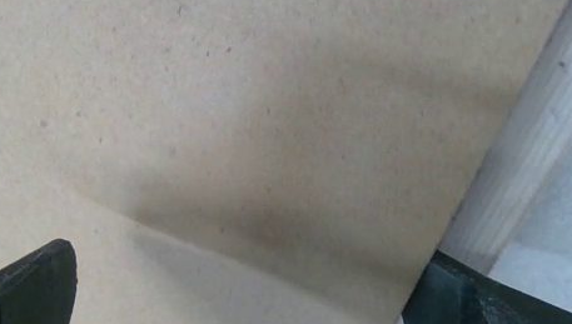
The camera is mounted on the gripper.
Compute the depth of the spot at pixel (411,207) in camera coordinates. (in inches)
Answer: The spot at pixel (411,207) sits about 5.4 inches away.
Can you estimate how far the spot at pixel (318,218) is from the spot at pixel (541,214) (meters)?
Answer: I get 0.060 meters.
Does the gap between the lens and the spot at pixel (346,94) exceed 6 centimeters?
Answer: yes
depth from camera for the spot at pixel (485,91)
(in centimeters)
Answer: Roughly 12.3 centimeters from the viewpoint.
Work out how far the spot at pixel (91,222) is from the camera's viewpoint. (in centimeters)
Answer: It's 18.3 centimeters away.
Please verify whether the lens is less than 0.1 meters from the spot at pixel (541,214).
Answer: no
